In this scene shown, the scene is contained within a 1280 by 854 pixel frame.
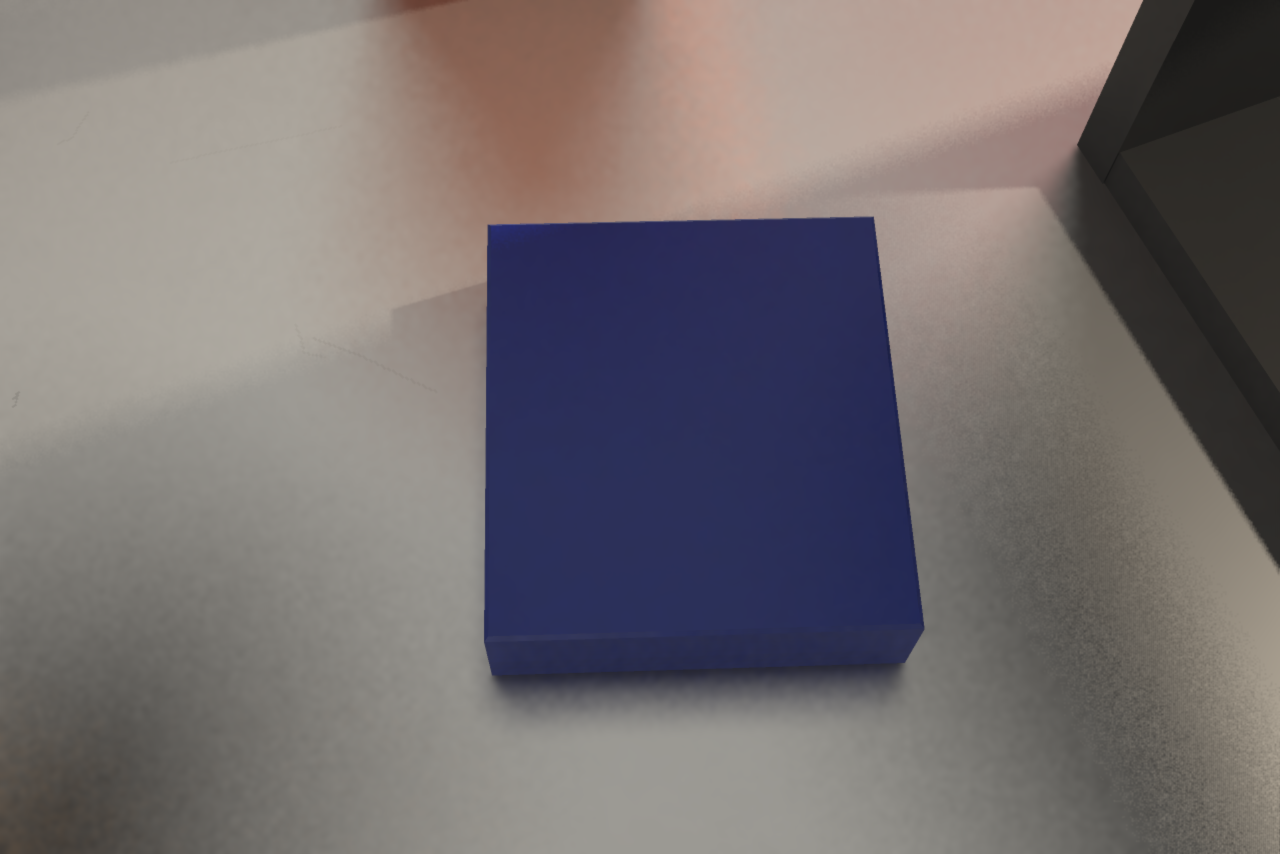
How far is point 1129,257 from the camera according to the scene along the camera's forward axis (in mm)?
333

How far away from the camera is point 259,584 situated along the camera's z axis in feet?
0.973

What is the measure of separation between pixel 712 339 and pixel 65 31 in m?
0.176

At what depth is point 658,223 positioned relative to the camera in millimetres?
309

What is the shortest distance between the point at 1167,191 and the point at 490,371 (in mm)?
151

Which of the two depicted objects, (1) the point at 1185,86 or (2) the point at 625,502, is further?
(1) the point at 1185,86

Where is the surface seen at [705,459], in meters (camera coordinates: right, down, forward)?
(0.012, 0.006, 0.286)

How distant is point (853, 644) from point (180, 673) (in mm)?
127

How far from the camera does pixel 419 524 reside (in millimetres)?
303

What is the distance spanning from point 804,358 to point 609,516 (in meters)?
0.050

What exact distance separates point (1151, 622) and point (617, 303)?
0.121 metres

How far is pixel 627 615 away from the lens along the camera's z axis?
0.272 m

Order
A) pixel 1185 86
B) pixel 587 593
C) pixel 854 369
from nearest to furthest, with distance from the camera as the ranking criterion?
pixel 587 593 → pixel 854 369 → pixel 1185 86

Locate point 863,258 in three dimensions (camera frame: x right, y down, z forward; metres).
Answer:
(0.045, -0.034, 0.306)

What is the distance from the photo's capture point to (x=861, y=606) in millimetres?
274

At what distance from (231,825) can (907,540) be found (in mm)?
133

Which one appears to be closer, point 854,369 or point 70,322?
point 854,369

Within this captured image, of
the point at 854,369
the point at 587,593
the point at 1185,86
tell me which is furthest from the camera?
the point at 1185,86

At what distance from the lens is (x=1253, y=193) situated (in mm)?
327

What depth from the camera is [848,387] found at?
0.293 meters

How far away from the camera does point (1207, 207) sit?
32.5 cm

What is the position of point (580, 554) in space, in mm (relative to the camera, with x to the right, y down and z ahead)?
(-11, 23, 277)
